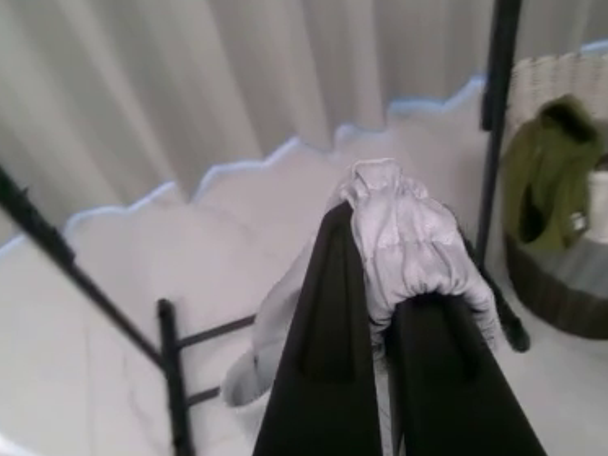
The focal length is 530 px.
> Hey, which is nearer the camera, the spot at pixel (561, 109) or the spot at pixel (154, 232)? Reply in plain English.
The spot at pixel (561, 109), by the look of it.
> Between the spot at pixel (388, 140) and the spot at pixel (145, 49), what's closest to the camera? Reply in plain English.
The spot at pixel (145, 49) is closest.
> closer to camera: the spot at pixel (87, 181) or the spot at pixel (584, 430)? Reply in plain English.
The spot at pixel (584, 430) is nearer.
> Would you say the spot at pixel (334, 88) sits under 0.69m away from the camera? Write 1 for yes and 0 for no.
0
> Taking depth into account, what's the distance between the spot at pixel (87, 181) and the spot at pixel (388, 140)? In m, please. Reply in plain English.
~0.84m
> The spot at pixel (145, 49) from the spot at pixel (584, 430), distance? In m, please. Reply in plain English.
Straight line: 1.22m.
> The spot at pixel (154, 232) is how far from the spot at pixel (561, 109)? In m, please. Reply in plain English.
1.07m
